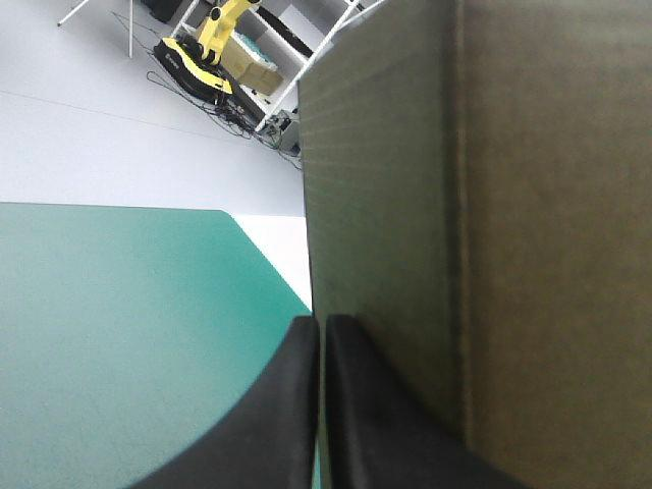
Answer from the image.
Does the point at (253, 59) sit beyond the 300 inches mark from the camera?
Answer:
No.
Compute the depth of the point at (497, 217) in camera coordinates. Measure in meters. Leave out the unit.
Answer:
0.073
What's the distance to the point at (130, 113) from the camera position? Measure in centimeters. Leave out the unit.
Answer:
305.5
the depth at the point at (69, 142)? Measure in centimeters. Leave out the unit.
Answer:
238.5
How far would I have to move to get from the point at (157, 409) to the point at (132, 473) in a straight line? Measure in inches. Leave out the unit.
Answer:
3.1
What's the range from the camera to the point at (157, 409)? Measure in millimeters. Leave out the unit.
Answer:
540
